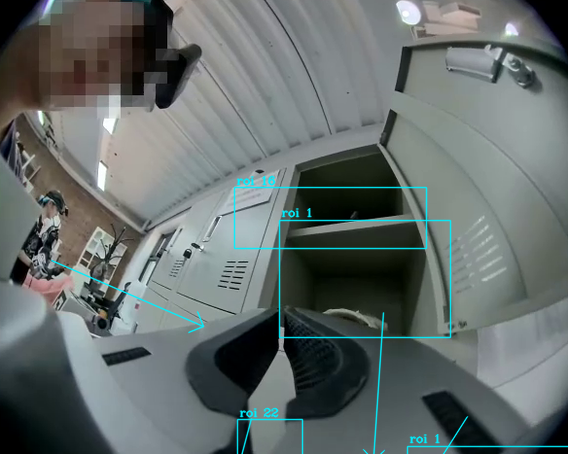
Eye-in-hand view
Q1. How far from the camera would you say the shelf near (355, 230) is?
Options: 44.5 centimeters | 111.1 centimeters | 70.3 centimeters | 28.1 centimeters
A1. 28.1 centimeters

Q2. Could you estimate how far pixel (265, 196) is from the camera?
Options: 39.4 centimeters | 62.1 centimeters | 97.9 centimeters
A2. 39.4 centimeters

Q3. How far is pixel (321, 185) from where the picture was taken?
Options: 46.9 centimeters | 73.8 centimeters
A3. 46.9 centimeters

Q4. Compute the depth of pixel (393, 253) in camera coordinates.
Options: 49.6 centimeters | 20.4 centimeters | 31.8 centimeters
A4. 31.8 centimeters

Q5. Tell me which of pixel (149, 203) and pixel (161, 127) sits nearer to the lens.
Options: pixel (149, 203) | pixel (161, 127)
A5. pixel (161, 127)

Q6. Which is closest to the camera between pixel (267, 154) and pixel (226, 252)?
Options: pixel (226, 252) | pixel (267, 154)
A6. pixel (226, 252)

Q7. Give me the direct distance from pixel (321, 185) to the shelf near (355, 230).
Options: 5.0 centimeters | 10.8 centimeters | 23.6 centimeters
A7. 23.6 centimeters

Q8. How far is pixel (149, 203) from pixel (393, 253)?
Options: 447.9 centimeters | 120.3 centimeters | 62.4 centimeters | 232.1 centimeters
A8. 447.9 centimeters

